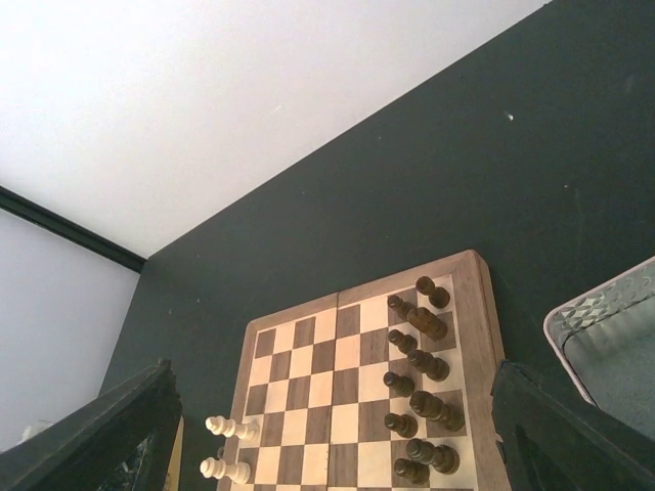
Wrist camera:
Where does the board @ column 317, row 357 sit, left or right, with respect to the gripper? Left
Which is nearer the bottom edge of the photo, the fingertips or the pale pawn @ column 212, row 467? The pale pawn @ column 212, row 467
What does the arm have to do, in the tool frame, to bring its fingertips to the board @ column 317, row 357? 1.2 centimetres left; 19.2 centimetres down; 22.8 centimetres forward
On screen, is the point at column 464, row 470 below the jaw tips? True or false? True
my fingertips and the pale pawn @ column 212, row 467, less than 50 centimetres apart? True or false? True
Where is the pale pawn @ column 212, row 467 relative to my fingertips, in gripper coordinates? 10.2 centimetres left; 25.3 centimetres down; 15.3 centimetres forward
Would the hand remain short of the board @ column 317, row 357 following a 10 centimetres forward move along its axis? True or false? True
